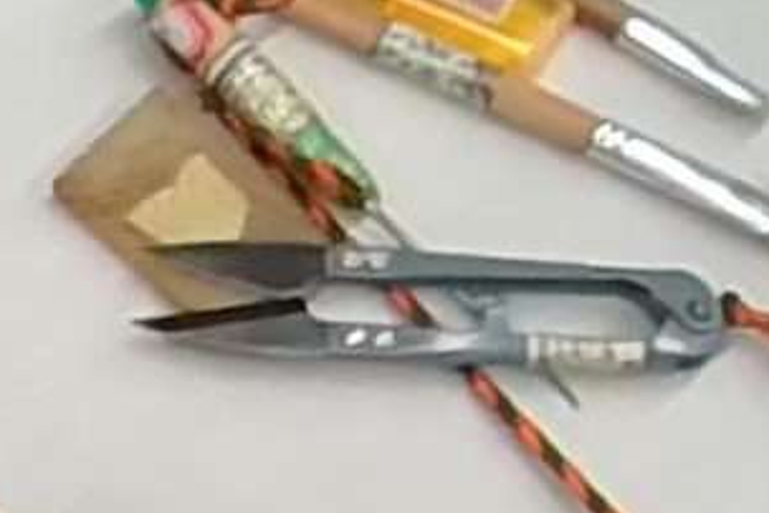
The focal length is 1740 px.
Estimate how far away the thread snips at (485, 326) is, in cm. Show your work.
Edge pixels: (145, 318), (713, 359)
Real span ~ 10.4 cm
Span in the image = sqrt((713 - 145)**2 + (359 - 318)**2) = 569 px
Distance from the camera = focal length * real span / span in the image = 1740 * 10.4 / 569 = 31.8 cm
